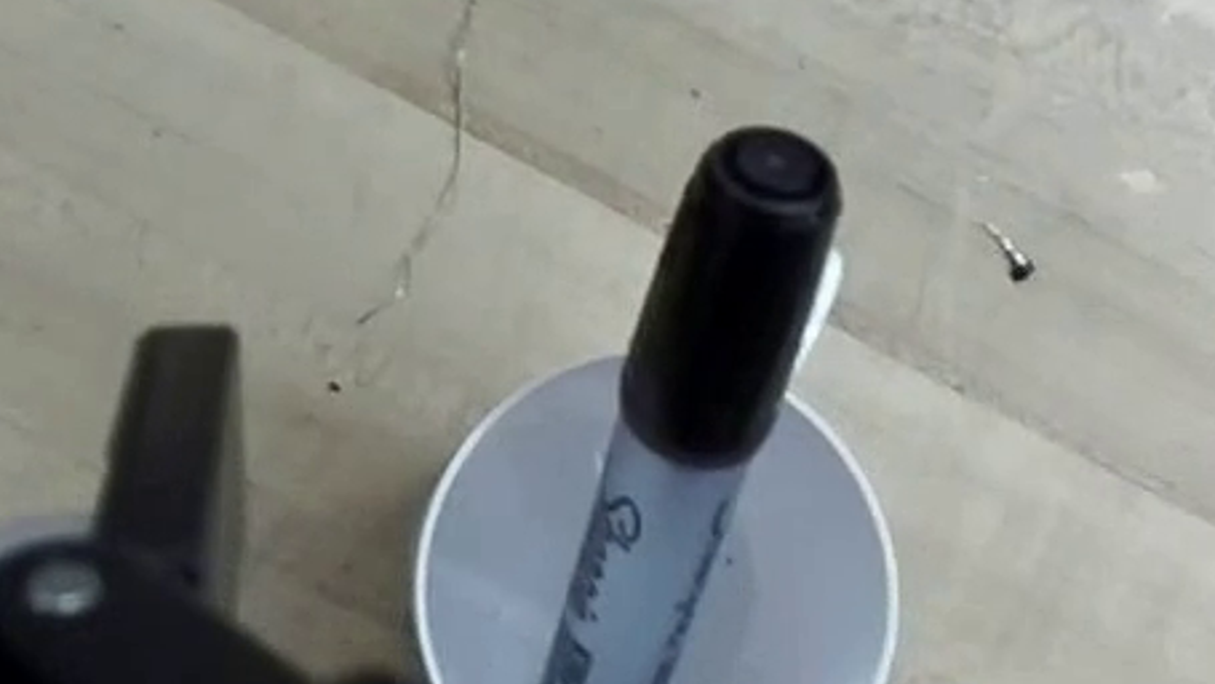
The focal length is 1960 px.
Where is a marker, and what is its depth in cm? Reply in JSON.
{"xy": [708, 364], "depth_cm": 26.3}
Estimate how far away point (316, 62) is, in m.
0.386
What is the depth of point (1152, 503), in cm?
38.1
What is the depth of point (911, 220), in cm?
38.7
